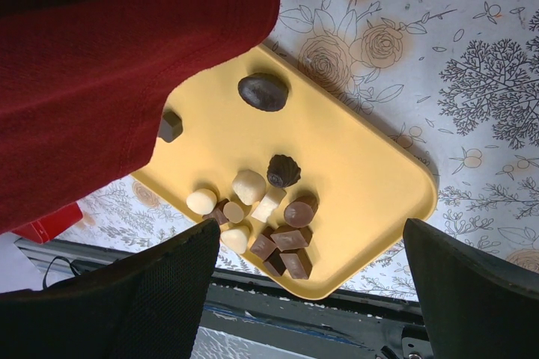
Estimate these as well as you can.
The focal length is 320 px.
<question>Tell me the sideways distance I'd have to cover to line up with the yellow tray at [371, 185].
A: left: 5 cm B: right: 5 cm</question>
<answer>B: right: 5 cm</answer>
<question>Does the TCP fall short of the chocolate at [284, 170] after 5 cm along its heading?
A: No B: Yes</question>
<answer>B: Yes</answer>
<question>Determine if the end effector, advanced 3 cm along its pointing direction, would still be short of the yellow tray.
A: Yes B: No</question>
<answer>A: Yes</answer>
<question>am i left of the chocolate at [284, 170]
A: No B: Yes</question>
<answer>A: No</answer>
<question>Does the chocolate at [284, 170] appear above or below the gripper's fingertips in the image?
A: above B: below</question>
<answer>A: above</answer>
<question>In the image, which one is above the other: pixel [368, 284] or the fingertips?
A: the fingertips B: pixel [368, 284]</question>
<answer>A: the fingertips</answer>
